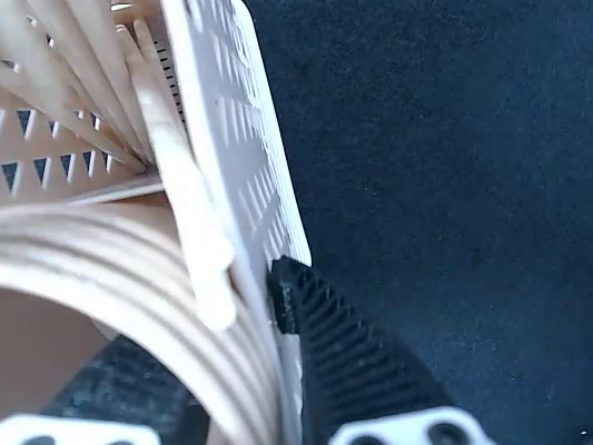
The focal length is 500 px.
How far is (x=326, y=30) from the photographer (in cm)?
21.8

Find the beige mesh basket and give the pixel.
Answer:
(233, 131)

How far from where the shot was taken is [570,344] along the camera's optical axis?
0.255 m

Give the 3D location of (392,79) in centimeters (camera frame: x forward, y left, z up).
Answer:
(22.3, -4.2, 6.3)

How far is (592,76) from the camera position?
226mm

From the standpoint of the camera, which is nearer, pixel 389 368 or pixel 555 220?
pixel 389 368

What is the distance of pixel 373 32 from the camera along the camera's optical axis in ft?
0.717

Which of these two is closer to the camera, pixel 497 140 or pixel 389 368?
pixel 389 368

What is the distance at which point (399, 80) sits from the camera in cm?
22.3

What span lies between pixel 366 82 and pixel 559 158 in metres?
0.096

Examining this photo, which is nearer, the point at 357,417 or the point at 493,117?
the point at 357,417

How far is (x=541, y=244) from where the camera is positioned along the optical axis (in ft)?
0.799

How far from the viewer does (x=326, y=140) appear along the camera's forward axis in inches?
8.95

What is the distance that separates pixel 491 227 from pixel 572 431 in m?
0.118

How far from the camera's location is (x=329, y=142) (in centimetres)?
22.8

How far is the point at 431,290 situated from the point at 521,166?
7.1 cm

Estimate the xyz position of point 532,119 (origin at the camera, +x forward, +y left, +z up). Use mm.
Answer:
(230, -107, 47)

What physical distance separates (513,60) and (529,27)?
15mm
